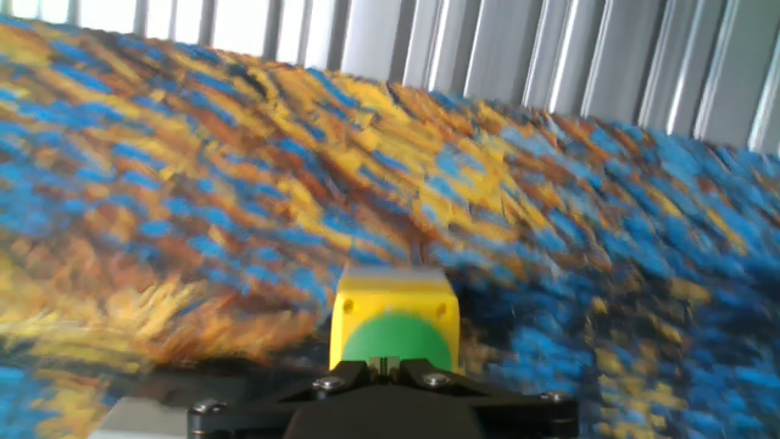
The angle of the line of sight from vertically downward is 10 deg.
